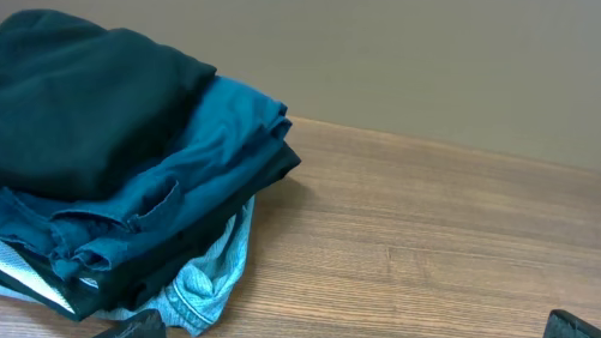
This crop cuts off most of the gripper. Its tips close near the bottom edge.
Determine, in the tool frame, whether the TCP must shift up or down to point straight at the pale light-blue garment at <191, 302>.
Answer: down
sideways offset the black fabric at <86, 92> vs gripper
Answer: left by 18.9 cm
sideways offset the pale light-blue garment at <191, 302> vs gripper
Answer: left by 11.0 cm
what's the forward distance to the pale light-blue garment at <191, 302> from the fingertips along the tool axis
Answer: approx. 12.6 cm
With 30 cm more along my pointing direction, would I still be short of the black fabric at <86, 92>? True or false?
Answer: false
